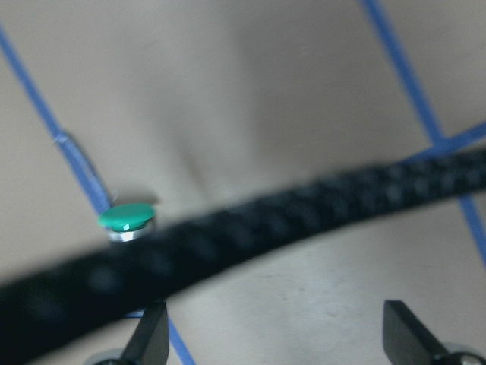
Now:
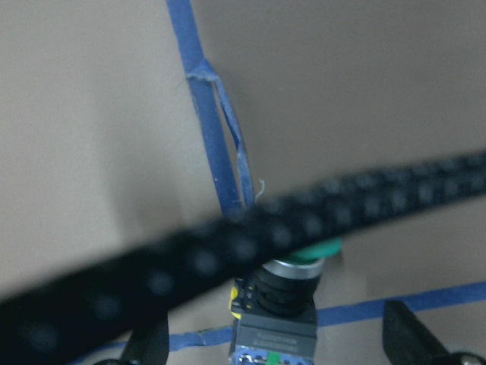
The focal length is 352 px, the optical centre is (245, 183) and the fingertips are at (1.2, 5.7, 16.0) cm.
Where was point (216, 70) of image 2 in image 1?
[67, 134]
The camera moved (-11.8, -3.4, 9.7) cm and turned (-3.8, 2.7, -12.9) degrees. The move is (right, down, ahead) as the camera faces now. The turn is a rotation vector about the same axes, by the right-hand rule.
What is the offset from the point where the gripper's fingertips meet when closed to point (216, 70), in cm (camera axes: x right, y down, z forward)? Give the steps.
Match in image 1: (67, 134)
Lens distortion: small
With the camera's turn undone = (67, 134) rotated by (3.8, -2.7, 12.9) degrees = (62, 66)
Shift in x = 62 - 216 = -154 px
Pixels from centre = 62 - 245 = -183 px
Depth = (focal length * move right - pixels from centre * move ahead) / shift = (352 * (-11.8) - (-183) * 9.7) / (-154) = (-4153.6 - (-1775.1)) / (-154) = -2378.5 / (-154) = 15.4 cm
Right of the camera = (x - centre x) * depth / focal length = (216 - 245) * 15.4 / 352 = -1.3 cm
Down from the camera = (y - centre y) * depth / focal length = (70 - 183) * 15.4 / 352 = -4.9 cm
From the fingertips = (right, down, depth) - fingertips = (-1.3, -4.9, 15.4) - (1.2, 5.7, 16.0) = (-2.5, -10.6, -0.6) cm
Between the fingers? no
